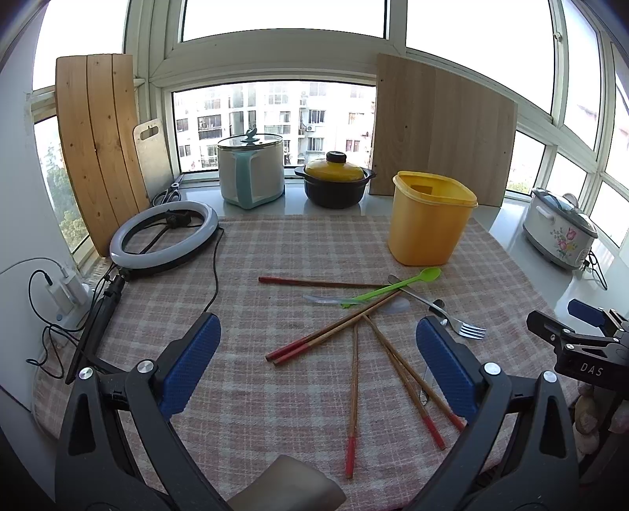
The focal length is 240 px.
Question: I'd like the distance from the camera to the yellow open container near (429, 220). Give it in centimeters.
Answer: 34.5 centimeters

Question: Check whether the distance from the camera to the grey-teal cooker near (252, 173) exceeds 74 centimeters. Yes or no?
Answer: No

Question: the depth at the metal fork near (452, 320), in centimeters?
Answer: 30.6 centimeters

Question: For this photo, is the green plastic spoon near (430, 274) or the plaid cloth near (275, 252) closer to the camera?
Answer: The green plastic spoon

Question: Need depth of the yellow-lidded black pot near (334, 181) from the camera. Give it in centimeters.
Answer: 51.4 centimeters

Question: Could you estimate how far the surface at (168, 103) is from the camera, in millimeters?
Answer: 532 millimeters

